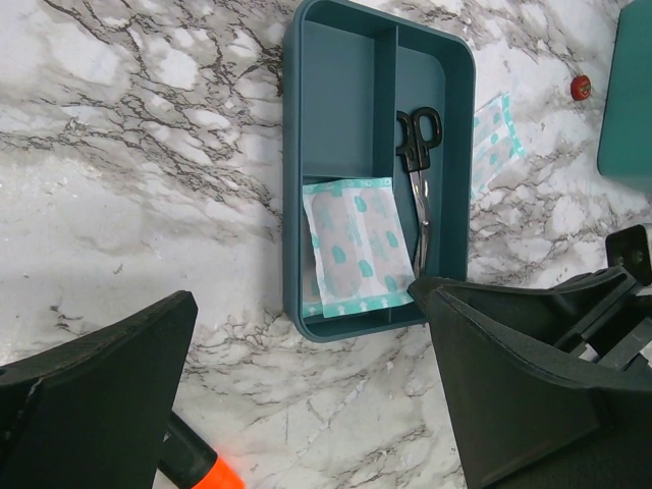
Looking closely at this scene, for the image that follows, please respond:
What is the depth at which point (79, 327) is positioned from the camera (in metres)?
0.21

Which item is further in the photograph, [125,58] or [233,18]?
[233,18]

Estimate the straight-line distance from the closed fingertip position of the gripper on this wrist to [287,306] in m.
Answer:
0.12

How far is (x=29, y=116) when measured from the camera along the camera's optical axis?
0.19 m

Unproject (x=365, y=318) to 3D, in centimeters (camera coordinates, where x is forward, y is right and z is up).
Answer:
(29.6, 2.6, -5.1)

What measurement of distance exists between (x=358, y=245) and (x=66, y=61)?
185 mm

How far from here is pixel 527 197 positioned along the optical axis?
16.00 inches

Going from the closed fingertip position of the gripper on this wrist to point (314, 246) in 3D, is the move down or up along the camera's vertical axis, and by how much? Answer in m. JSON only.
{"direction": "up", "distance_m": 0.021}

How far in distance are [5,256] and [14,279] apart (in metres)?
0.01

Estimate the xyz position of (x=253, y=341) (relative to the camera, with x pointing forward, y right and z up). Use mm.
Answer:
(266, -51, -61)

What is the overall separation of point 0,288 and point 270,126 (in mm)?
170

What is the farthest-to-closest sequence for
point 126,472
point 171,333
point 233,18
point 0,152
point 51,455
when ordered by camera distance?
point 233,18
point 0,152
point 171,333
point 126,472
point 51,455

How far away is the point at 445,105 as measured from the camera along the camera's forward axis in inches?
12.96

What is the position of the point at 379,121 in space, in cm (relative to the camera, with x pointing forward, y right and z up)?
(29.0, 3.6, 9.3)

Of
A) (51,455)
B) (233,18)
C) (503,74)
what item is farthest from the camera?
(503,74)

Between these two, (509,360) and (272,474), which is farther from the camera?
(272,474)

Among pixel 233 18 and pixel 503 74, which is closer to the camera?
pixel 233 18

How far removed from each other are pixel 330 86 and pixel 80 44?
5.80 inches

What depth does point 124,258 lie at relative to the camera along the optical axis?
0.724ft

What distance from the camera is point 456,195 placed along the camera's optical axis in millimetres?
327

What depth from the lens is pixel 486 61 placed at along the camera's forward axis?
14.01 inches

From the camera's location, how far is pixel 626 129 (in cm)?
44.6

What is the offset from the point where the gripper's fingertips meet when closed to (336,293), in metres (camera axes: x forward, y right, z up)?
(0.100, 0.011, -0.009)

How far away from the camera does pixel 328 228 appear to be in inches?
10.14

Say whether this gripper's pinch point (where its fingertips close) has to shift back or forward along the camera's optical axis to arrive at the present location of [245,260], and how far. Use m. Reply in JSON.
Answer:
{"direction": "forward", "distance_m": 0.108}

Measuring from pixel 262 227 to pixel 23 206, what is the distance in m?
0.13

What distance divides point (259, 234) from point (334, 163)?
0.07 meters
